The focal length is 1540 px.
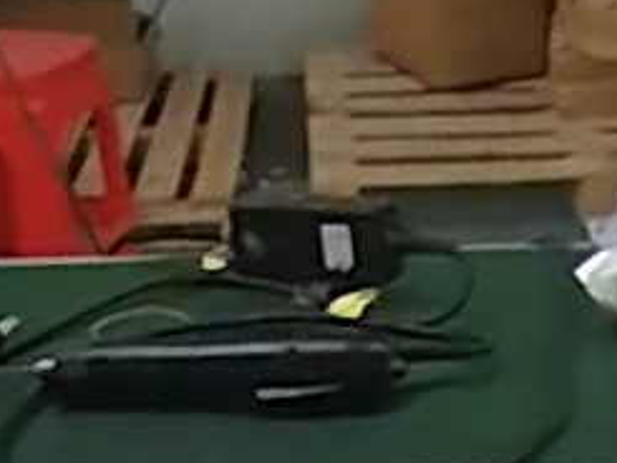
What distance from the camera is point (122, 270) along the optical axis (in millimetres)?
1013

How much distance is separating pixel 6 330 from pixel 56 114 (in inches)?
72.96

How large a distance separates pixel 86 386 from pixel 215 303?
0.14 meters

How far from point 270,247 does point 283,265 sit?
0.051ft

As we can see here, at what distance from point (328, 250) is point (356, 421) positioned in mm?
171

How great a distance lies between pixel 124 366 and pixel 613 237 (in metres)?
0.32

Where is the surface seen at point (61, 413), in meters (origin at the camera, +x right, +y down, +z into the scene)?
(-0.138, 0.102, 0.861)

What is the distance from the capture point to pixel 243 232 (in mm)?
1032

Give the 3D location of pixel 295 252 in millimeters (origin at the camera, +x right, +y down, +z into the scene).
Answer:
(-8, 14, 1013)

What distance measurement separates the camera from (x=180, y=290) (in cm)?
101.9

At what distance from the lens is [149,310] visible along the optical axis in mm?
984

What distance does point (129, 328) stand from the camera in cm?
97.1

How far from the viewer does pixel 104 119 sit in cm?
291.6

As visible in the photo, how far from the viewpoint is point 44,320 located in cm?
96.4

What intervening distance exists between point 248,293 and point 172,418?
0.16 metres

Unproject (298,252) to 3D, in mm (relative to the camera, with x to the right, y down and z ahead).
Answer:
(-7, 14, 1012)

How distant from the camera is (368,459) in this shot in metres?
0.85

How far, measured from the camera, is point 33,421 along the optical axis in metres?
0.86
